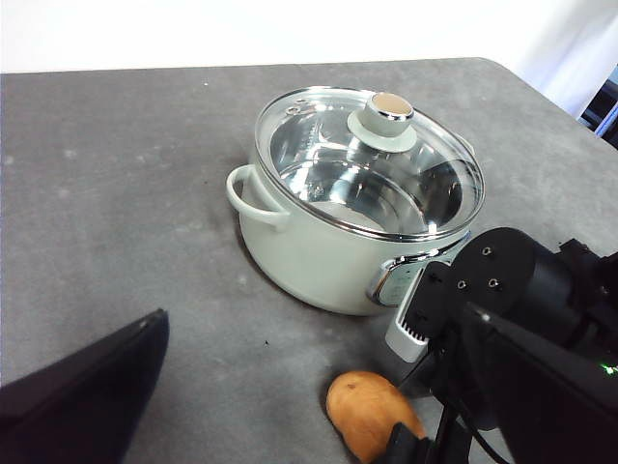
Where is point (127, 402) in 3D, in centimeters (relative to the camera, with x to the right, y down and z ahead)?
(-4.6, 4.1, 10.8)

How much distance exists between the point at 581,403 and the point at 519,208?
65.0 cm

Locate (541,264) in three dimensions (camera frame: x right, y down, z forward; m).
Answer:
(0.123, 0.017, 0.242)

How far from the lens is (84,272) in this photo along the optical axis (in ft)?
1.43

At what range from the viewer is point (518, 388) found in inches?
4.11

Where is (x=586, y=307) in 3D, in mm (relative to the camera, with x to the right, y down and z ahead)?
(147, 41, 239)

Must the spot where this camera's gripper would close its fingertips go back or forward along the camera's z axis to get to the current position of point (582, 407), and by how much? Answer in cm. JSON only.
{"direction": "back", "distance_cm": 4.9}

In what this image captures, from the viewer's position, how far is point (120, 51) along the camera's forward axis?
67.9 centimetres

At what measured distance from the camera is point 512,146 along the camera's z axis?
0.80 meters

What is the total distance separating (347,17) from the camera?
0.83 meters

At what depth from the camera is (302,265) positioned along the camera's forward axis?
0.41m

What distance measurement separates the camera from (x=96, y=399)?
0.10 meters

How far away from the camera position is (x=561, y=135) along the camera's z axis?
0.88 metres

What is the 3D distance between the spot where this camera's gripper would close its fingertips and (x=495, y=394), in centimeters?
5.2

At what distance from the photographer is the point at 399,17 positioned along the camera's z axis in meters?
0.89

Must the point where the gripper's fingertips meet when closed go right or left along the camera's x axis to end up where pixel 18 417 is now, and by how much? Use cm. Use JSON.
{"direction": "left", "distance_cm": 5.1}

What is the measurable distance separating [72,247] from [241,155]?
9.91 inches

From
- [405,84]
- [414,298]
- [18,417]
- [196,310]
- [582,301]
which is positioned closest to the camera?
[18,417]

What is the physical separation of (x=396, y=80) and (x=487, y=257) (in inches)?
27.45

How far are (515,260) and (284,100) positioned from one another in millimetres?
308

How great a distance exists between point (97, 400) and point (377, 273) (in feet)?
1.02

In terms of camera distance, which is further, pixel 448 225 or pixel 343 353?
pixel 343 353

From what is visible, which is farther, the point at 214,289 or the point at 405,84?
the point at 405,84

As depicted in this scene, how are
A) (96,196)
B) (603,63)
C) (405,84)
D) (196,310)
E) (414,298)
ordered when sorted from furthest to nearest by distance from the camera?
(603,63), (405,84), (96,196), (196,310), (414,298)

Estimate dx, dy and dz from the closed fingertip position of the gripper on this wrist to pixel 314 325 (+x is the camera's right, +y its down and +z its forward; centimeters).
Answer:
(-0.2, 6.9, 32.0)

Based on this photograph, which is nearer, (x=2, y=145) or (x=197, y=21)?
(x=2, y=145)

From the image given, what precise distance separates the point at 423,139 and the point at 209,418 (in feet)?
1.22
